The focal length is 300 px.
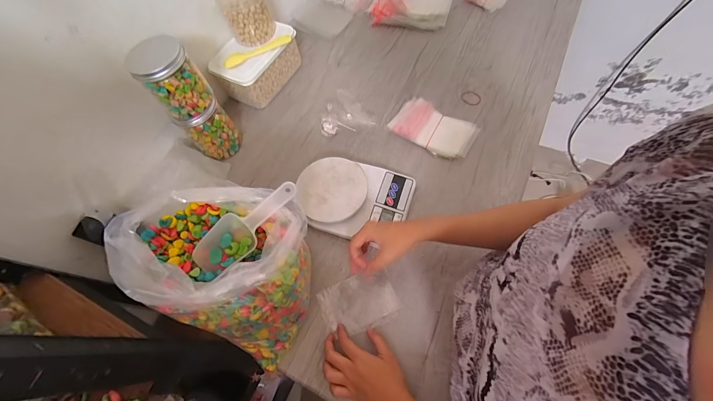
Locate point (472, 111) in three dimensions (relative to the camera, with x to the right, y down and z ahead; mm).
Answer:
(256, -196, 674)

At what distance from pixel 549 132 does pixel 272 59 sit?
1.262 meters

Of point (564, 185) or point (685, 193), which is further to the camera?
point (564, 185)

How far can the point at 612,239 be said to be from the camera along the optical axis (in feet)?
0.725

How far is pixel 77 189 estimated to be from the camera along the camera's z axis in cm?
53.1

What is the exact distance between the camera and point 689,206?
0.188 metres

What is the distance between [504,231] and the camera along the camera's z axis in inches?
16.83

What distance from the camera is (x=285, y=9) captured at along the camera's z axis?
2.727ft

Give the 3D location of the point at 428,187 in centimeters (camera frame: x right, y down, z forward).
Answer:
(14.3, -2.5, 60.8)

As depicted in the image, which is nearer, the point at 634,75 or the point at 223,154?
the point at 223,154

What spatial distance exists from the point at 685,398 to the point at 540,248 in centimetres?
13.1

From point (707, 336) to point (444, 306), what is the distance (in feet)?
1.199

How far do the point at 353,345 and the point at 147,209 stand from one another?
48.2 cm

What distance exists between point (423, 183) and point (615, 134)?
1.155 meters

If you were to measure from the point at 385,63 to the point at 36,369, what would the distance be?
79.1 cm

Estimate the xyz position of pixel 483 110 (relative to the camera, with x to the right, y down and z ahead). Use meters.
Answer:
(0.280, -0.199, 0.673)

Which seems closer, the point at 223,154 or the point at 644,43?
the point at 223,154

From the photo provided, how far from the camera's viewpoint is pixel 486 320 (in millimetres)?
309

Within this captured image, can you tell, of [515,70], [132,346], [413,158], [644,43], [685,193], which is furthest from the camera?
[644,43]

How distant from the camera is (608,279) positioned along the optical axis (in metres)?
0.211

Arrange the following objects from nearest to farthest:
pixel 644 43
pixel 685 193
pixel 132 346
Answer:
pixel 685 193, pixel 132 346, pixel 644 43

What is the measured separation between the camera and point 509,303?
269mm

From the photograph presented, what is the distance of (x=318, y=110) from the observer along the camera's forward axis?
699 mm
